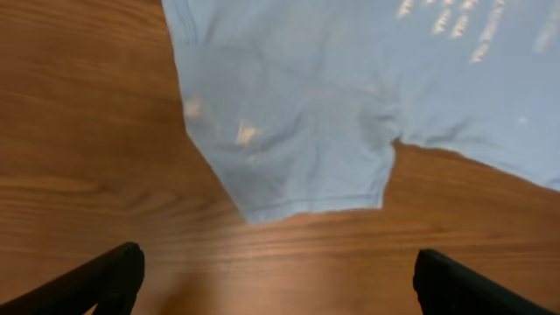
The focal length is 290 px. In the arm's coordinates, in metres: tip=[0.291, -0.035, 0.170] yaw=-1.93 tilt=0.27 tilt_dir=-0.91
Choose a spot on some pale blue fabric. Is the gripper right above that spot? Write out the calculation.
Pale blue fabric: at (319, 78)
Spot straight below the gripper: (252, 150)
Error right in the image ≈ 0.063 m
Error up in the image ≈ 0.068 m
Image right, in the arm's axes = (cos(yaw), sin(yaw)) = (cos(-1.93), sin(-1.93)) = (-0.352, -0.936)
Image up, in the arm's axes = (-sin(yaw), cos(yaw)) = (0.936, -0.352)
Move = error right × image right + error up × image up = 0.063 × (-0.352, -0.936) + 0.068 × (0.936, -0.352) = (0.041, -0.083) m
Target = tip + move = (0.291, -0.035) + (0.041, -0.083) = (0.332, -0.118) m
Distance to move = √(0.041² + (-0.083)²) = 0.093 m
Lined up (within 0.02 m)? 0.093 ≥ 0.02, so no
